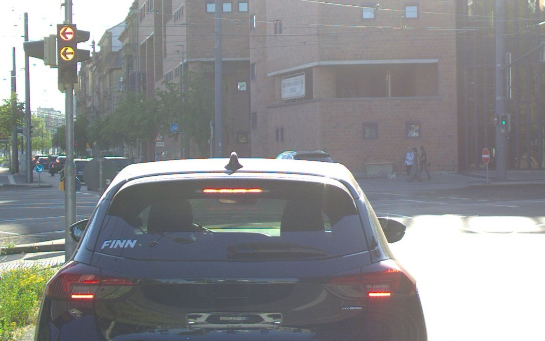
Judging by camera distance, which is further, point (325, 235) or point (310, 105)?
point (310, 105)

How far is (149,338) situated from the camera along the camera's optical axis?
5.40 meters

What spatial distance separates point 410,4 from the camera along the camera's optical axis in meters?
74.3

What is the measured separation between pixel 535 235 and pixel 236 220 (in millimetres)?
18434

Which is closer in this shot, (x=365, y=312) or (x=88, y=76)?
(x=365, y=312)

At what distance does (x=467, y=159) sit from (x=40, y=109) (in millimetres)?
24799

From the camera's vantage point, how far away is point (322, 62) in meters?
76.1

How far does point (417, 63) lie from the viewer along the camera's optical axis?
76326 millimetres

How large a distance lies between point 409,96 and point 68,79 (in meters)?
57.5

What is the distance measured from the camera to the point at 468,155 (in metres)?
74.3

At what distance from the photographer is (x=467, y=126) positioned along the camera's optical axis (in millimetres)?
74206

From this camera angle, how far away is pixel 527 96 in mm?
72852

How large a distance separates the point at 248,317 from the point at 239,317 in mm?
46

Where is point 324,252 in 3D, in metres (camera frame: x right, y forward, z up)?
(0.21, 5.31, -0.32)

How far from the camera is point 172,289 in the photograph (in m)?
5.16

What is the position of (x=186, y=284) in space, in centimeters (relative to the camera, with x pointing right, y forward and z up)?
(-34, 536, -45)

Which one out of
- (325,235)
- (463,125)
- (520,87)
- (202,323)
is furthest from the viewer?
(463,125)

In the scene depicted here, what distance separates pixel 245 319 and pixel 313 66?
2884 inches

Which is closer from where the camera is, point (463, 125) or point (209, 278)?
point (209, 278)

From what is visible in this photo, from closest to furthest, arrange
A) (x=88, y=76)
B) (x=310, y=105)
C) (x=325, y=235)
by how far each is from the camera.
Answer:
1. (x=325, y=235)
2. (x=88, y=76)
3. (x=310, y=105)

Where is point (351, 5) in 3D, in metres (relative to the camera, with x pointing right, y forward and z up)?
(4.45, 74.50, 9.19)

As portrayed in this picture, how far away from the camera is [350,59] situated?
74.5 m

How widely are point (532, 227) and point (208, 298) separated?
20.9m
